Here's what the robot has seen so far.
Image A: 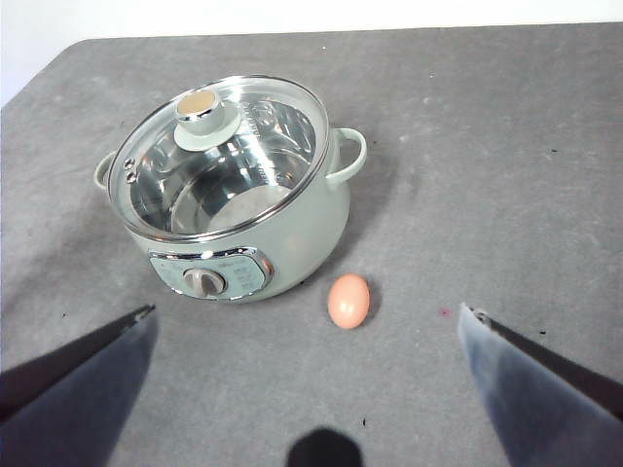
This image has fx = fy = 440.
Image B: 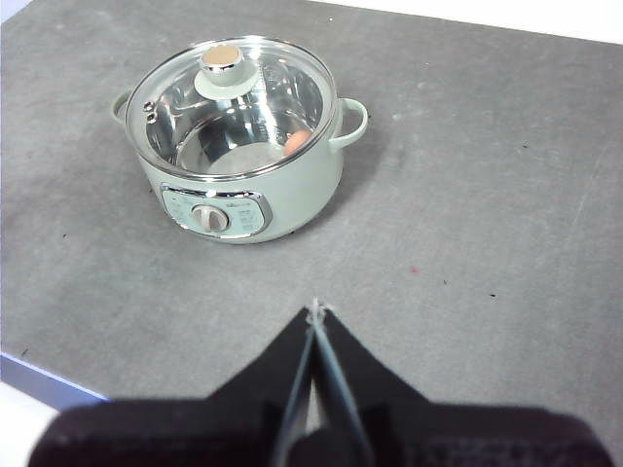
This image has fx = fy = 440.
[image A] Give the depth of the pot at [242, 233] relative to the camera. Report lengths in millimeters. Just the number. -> 391
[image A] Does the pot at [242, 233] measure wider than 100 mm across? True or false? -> true
